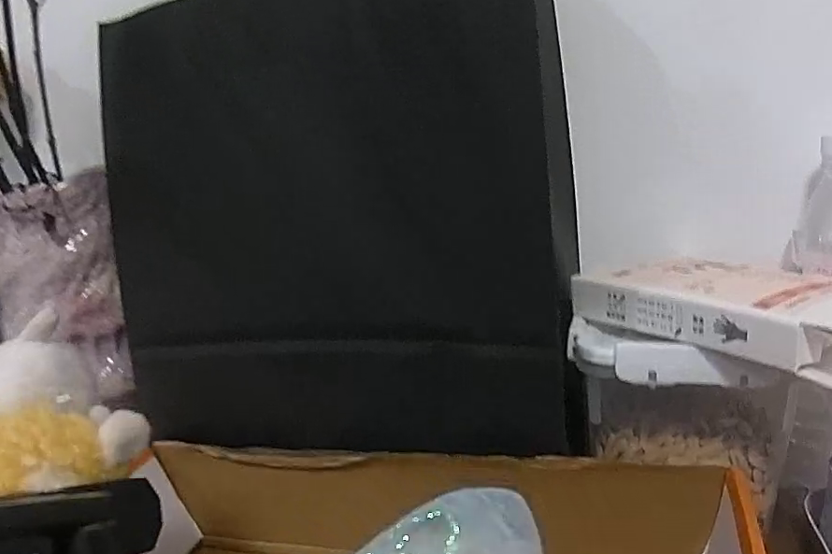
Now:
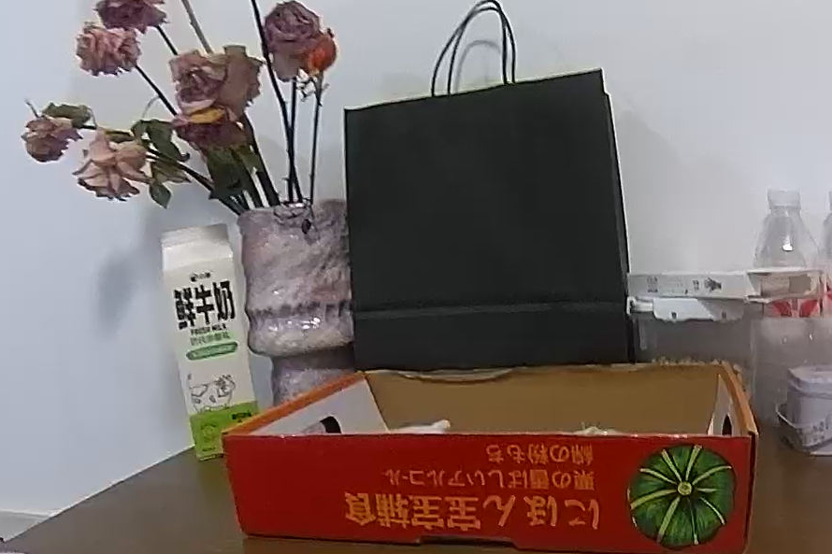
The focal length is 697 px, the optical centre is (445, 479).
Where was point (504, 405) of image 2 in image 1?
[361, 509]
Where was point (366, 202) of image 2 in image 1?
[136, 171]
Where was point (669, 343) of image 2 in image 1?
[643, 410]
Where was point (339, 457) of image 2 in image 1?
out of view
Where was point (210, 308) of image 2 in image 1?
out of view
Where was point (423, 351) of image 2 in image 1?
[233, 414]
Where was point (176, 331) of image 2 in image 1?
out of view
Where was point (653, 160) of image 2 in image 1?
[626, 71]
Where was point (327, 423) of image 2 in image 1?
out of view
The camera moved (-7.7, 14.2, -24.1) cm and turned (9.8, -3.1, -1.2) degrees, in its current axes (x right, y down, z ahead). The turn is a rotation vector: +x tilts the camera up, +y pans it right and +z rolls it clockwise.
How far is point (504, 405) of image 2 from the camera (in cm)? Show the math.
Match in image 1: (361, 509)
Lens distortion: small
Corrected for the turn = (361, 509) rotated by (-9.8, 3.1, 1.2) degrees = (396, 629)
Shift in y = 629 - 405 = 224 px
Pixels from centre = 629 - 479 = 150 px
Depth = (focal length * move down - pixels from centre * move ahead) / shift = (697 * 14.2 - 150 * (-24.1)) / 224 = (9897.4 - (-3615)) / 224 = 13512.4 / 224 = 60.3 cm
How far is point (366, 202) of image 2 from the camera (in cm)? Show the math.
Match in image 1: (136, 171)
Lens distortion: too large to triangulate
Depth: about 60.2 cm
